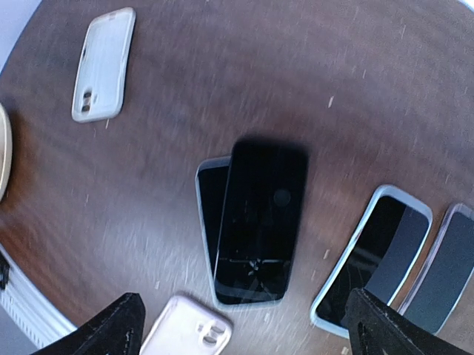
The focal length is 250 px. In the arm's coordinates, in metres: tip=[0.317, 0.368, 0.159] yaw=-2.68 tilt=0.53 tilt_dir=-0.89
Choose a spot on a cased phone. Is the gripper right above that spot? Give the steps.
Cased phone: pixel (187, 328)
Going straight down, the gripper lands at: (263, 248)
Error right in the image ≈ -0.084 m
Error up in the image ≈ -0.098 m
Image right, in the arm's axes = (cos(yaw), sin(yaw)) = (cos(-2.68), sin(-2.68)) = (-0.895, -0.445)
Image up, in the arm's axes = (-sin(yaw), cos(yaw)) = (0.445, -0.895)
Move = error right × image right + error up × image up = -0.084 × (-0.895, -0.445) + (-0.098) × (0.445, -0.895) = (0.032, 0.125) m
Goal = tip + move = (0.317, 0.368) + (0.032, 0.125) = (0.349, 0.493) m
Length of the move = √(0.032² + 0.125²) = 0.129 m
Lined up (within 0.02 m)? 0.129 ≥ 0.02, so no
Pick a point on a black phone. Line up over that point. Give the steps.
Black phone: pixel (267, 169)
Going straight down, the gripper lands at: (263, 248)
Error right in the image ≈ 0.005 m
Error up in the image ≈ 0.075 m
Image right, in the arm's axes = (cos(yaw), sin(yaw)) = (cos(-2.68), sin(-2.68)) = (-0.895, -0.445)
Image up, in the arm's axes = (-sin(yaw), cos(yaw)) = (0.445, -0.895)
Move = error right × image right + error up × image up = 0.005 × (-0.895, -0.445) + 0.075 × (0.445, -0.895) = (0.029, -0.069) m
Goal = tip + move = (0.317, 0.368) + (0.029, -0.069) = (0.346, 0.299) m
Length of the move = √(0.029² + (-0.069)²) = 0.075 m
Lined up before moving (within 0.02 m)? 0.075 ≥ 0.02, so no
